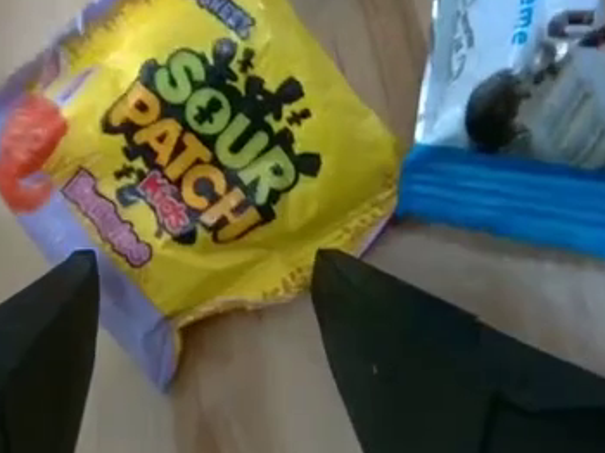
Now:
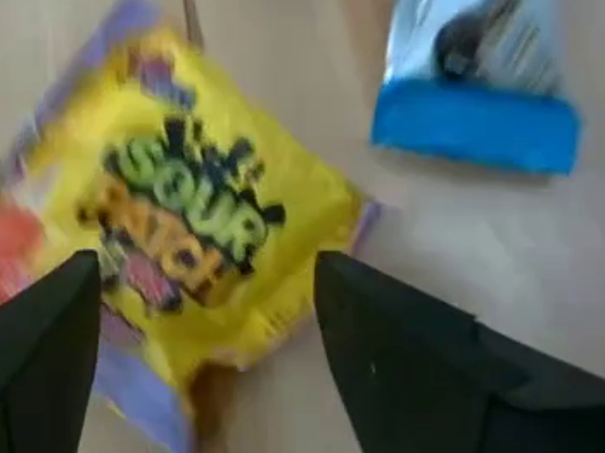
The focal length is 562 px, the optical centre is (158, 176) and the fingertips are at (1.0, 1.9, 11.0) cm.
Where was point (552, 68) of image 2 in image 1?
out of view
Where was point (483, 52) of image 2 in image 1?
[523, 119]
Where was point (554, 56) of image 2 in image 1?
out of view
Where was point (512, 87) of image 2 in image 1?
[559, 158]
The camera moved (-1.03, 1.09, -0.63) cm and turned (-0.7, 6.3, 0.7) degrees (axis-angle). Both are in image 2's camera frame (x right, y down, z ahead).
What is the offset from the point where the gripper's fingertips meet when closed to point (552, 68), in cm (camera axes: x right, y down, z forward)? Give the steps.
Match in image 1: out of view, so can't triangulate
Depth ~ 9.5 cm
Right of the camera = (x - centre x) * depth / focal length = (552 - 158) * 9.5 / 562 = 6.7 cm
Down from the camera = (y - centre y) * depth / focal length = (68 - 176) * 9.5 / 562 = -1.8 cm
From the fingertips = (right, down, depth) - fingertips = (6.7, -1.8, 9.5) - (1.0, 1.9, 11.0) = (5.7, -3.7, -1.5) cm
Would closing now pinch that exact spot? no
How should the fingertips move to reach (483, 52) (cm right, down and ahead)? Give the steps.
Match in image 1: (523, 119)
Lens distortion: small
Corrected for the turn = (523, 119) rotated by (0.7, -6.3, -0.7) degrees = (440, 112)
Parallax in y = 112 - 52 = 60 px
Pixels from centre = 112 - 176 = -64 px
Depth = (focal length * move down - pixels from centre * move ahead) / parallax = (562 * 1.09 - (-64) * (-0.63)) / 60 = (612.58 - 40.32) / 60 = 572.26 / 60 = 9.5 cm
Right of the camera = (x - centre x) * depth / focal length = (483 - 158) * 9.5 / 562 = 5.5 cm
Down from the camera = (y - centre y) * depth / focal length = (52 - 176) * 9.5 / 562 = -2.1 cm
From the fingertips = (right, down, depth) - fingertips = (5.5, -2.1, 9.5) - (1.0, 1.9, 11.0) = (4.5, -4.0, -1.5) cm
Would closing now pinch that exact spot? no
